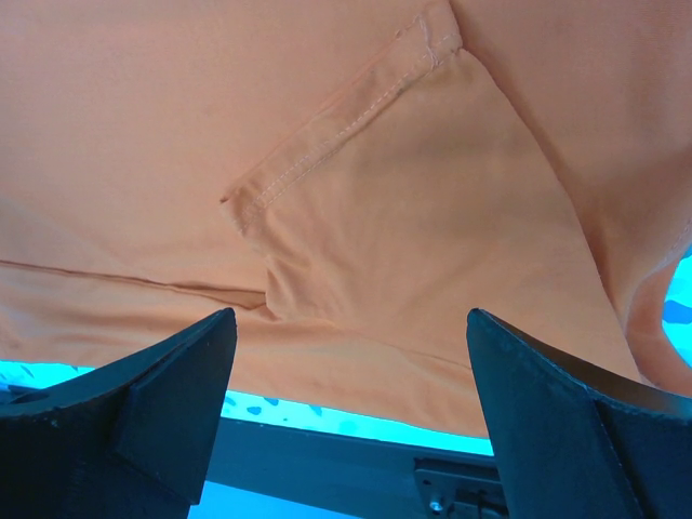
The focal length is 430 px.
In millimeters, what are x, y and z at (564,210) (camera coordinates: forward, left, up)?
(181, -90, 24)

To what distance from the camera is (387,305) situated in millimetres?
247

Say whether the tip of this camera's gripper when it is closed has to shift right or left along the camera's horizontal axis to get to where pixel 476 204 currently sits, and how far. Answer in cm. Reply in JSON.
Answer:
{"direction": "right", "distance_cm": 5.7}

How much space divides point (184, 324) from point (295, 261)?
0.132 m

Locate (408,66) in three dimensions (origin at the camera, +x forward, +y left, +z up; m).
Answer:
(0.172, -0.022, 0.081)

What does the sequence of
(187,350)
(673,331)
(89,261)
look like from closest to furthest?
1. (187,350)
2. (673,331)
3. (89,261)

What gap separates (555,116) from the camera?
6.43 inches

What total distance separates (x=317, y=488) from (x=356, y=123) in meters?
0.344

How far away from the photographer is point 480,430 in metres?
0.280

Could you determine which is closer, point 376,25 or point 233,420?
point 376,25

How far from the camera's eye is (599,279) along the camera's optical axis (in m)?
0.193

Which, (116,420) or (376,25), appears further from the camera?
(376,25)

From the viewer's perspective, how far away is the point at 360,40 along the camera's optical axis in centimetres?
17.3

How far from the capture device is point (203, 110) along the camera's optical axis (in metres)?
0.216

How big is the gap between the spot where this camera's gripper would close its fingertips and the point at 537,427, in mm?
73

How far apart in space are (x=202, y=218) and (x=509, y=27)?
0.629 ft

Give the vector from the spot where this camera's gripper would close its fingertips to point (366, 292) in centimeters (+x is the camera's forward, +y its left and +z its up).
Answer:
(9.7, -0.8, 0.3)

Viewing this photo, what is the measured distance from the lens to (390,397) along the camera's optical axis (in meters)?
0.292

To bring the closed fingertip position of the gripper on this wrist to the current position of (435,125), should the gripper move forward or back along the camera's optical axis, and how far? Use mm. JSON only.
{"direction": "forward", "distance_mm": 32}

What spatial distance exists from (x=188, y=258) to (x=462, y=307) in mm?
179

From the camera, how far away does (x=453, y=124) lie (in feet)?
0.584

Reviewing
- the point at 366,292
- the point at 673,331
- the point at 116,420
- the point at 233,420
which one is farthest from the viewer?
the point at 233,420

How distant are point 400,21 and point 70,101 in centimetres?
19.8

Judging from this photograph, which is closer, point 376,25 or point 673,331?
point 376,25

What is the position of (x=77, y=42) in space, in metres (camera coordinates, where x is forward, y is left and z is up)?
(0.220, 0.145, 0.117)

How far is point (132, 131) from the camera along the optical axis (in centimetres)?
23.9

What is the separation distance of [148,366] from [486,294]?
171mm
